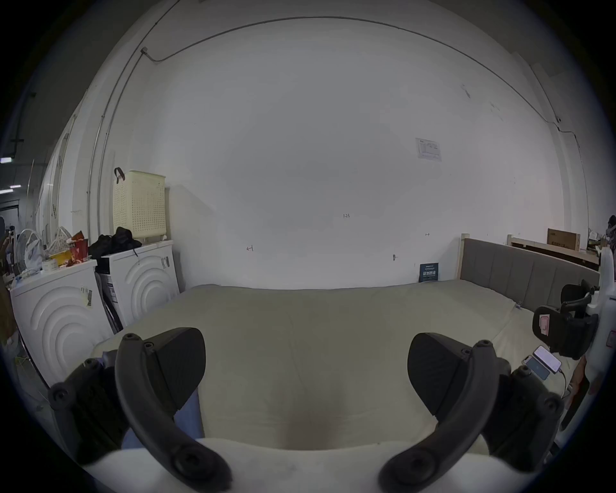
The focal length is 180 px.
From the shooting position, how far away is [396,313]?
0.756 meters

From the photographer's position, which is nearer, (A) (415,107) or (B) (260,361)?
(B) (260,361)

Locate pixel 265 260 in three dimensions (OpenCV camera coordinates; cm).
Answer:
(-28.7, 8.7, 119.1)

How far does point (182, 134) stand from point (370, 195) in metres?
1.564

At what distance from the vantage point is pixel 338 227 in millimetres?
1142

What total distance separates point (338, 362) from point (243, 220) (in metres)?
1.010

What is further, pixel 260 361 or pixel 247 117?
pixel 247 117

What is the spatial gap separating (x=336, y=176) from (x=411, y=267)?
0.813 meters

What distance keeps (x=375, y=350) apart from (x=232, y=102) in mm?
1752

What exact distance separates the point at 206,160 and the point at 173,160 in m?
0.360

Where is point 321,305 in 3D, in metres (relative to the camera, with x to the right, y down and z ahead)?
(0.069, 0.299, 0.907)

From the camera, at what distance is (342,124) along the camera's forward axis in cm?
104.2

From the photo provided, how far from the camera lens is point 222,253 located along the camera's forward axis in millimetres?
1199

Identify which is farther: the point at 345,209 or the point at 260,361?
the point at 345,209

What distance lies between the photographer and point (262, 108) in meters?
1.039

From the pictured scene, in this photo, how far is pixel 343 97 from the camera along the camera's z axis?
3.296ft

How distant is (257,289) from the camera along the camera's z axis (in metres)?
1.143

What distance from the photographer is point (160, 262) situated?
952 millimetres

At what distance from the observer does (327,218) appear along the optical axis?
113.7 centimetres

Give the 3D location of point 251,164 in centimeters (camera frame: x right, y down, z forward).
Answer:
(-38.6, -55.9, 110.6)

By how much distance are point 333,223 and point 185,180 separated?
3.803 ft
